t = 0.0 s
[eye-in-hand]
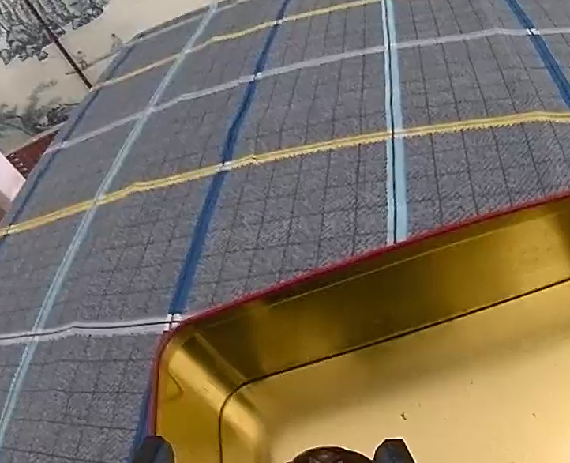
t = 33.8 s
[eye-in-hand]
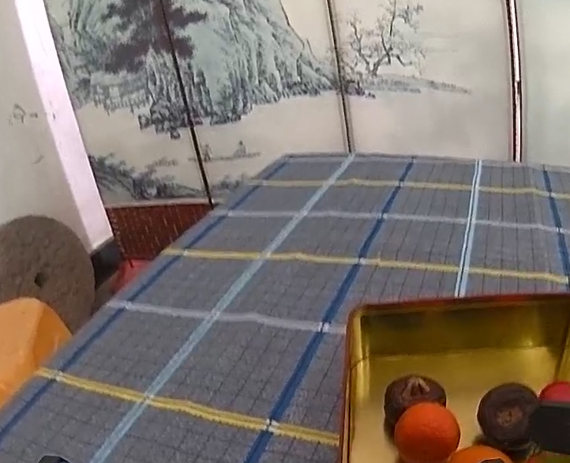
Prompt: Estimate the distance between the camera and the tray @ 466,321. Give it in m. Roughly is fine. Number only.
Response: 0.31

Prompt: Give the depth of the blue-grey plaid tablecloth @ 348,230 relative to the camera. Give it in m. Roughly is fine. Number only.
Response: 0.55

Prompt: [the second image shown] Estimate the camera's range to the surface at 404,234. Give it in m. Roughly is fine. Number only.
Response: 0.51

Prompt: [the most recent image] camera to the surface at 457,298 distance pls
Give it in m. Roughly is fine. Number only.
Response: 0.31

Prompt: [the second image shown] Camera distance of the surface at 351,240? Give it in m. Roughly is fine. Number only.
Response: 0.52

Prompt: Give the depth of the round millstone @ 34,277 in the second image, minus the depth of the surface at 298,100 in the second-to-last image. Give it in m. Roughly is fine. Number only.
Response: 1.18

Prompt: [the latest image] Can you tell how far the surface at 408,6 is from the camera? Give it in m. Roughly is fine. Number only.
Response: 1.02

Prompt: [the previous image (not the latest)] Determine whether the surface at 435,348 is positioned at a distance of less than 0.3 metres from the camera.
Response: yes

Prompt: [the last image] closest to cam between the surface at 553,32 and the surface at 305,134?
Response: surface at 553,32

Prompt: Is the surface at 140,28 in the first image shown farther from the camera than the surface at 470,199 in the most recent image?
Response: yes

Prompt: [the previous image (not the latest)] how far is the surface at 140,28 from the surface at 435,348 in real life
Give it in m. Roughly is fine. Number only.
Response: 1.18

